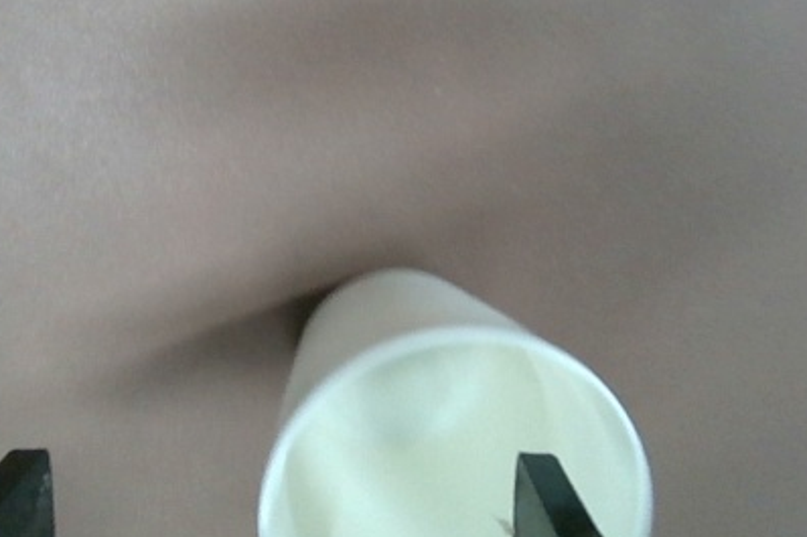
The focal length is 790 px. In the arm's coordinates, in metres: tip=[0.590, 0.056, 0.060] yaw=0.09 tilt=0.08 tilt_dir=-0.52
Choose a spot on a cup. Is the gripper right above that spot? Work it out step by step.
Cup: at (418, 392)
Going straight down, the gripper lands at: (283, 495)
Error right in the image ≈ 0.040 m
Error up in the image ≈ -0.004 m
Image right, in the arm's axes = (cos(yaw), sin(yaw)) = (cos(0.09), sin(0.09)) = (0.996, 0.090)
Image up, in the arm's axes = (-sin(yaw), cos(yaw)) = (-0.090, 0.996)
Move = error right * image right + error up * image up = 0.040 * (0.996, 0.090) + (-0.004) * (-0.090, 0.996) = (0.040, 0.000) m
Target = tip + move = (0.590, 0.056) + (0.040, 0.000) = (0.630, 0.056) m
Distance to move = sqrt(0.040^2 + 0.000^2) = 0.040 m
Lined up (within 0.02 m)? 0.040 >= 0.02, so no
